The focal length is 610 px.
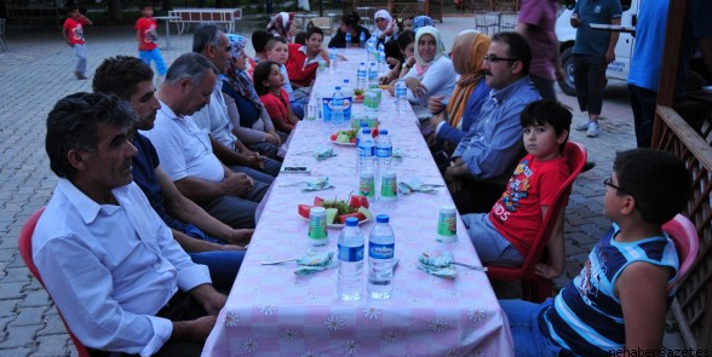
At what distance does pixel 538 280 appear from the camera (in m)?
3.10

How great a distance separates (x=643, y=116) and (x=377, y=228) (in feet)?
12.3

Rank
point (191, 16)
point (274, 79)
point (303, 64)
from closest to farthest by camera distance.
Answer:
point (274, 79) → point (303, 64) → point (191, 16)

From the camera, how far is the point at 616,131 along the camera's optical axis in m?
8.00

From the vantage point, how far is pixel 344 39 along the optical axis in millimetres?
11276

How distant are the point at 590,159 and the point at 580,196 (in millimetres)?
1260

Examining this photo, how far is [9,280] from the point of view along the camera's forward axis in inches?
161

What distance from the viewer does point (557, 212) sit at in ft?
9.41

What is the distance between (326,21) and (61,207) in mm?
16225

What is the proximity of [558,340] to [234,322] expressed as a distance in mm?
1156

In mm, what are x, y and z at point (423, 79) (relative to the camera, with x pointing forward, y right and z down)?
(5949, 653, -963)

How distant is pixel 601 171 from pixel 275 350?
525cm

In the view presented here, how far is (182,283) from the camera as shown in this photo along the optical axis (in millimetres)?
2621

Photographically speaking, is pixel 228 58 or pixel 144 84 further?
pixel 228 58

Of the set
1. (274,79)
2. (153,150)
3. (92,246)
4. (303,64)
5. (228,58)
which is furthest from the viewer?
(303,64)

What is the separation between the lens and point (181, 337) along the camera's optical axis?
230 cm

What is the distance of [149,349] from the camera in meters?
2.15

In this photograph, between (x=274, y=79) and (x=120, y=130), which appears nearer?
(x=120, y=130)

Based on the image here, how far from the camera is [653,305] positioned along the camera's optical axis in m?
1.83

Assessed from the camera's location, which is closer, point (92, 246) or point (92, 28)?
point (92, 246)

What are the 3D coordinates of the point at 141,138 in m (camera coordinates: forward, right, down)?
(3.09, -1.07, -0.20)

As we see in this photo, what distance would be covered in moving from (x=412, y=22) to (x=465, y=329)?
10150 mm

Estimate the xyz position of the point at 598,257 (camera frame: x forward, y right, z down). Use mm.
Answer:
(2091, 832, 270)
